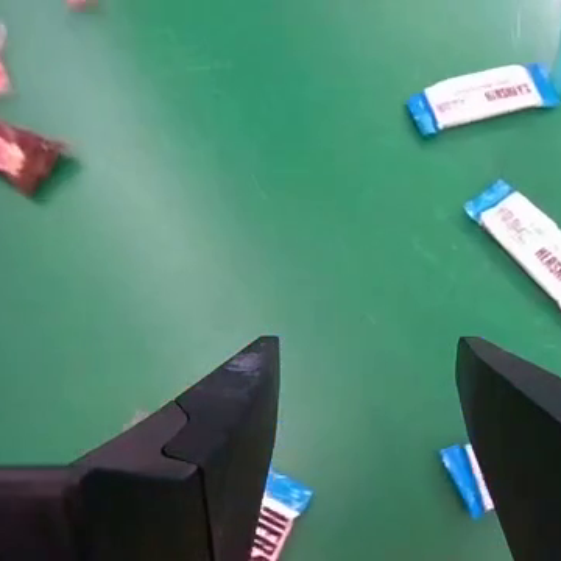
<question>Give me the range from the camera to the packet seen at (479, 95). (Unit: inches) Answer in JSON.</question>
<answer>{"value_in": 12.8}</answer>
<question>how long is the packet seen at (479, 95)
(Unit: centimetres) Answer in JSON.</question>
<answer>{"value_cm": 9.4}</answer>
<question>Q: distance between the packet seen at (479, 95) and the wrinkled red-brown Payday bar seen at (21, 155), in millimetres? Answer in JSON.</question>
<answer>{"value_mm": 292}</answer>
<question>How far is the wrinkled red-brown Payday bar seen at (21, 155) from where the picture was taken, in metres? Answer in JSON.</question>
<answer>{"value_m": 0.314}</answer>
